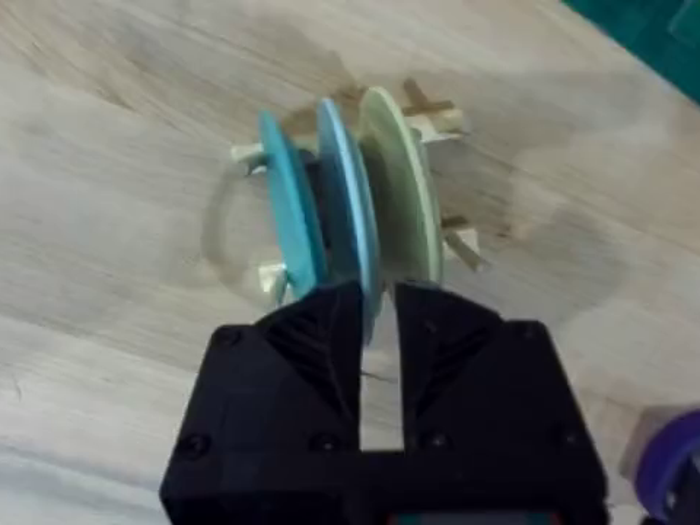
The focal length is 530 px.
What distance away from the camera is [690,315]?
346mm

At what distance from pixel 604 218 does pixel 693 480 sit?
0.176 metres

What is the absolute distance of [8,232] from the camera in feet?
1.007

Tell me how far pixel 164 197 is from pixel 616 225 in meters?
0.272

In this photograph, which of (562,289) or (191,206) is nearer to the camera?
(191,206)

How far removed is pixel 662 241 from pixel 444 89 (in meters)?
0.171

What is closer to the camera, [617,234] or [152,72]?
[152,72]

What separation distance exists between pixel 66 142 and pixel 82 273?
0.244 feet

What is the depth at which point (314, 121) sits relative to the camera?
0.299 metres

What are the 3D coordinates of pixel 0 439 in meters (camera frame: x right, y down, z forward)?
(-0.214, 0.109, 0.339)

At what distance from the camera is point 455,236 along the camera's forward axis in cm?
27.8

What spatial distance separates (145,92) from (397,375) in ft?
0.729

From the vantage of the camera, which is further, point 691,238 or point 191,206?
point 691,238

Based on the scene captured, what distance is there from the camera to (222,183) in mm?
306

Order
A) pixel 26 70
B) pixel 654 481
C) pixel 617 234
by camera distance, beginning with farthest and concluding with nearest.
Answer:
pixel 654 481, pixel 617 234, pixel 26 70

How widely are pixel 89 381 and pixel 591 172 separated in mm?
330

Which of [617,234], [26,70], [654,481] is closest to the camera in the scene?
[26,70]

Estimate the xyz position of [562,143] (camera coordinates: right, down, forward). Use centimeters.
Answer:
(12.6, -7.1, 31.0)

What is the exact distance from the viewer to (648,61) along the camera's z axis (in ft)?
0.976

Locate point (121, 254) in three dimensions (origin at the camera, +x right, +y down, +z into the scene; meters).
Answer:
(-0.131, -0.005, 0.314)

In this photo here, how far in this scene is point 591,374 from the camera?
1.156 feet

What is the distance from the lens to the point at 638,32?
0.959ft

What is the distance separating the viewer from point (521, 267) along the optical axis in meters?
0.329
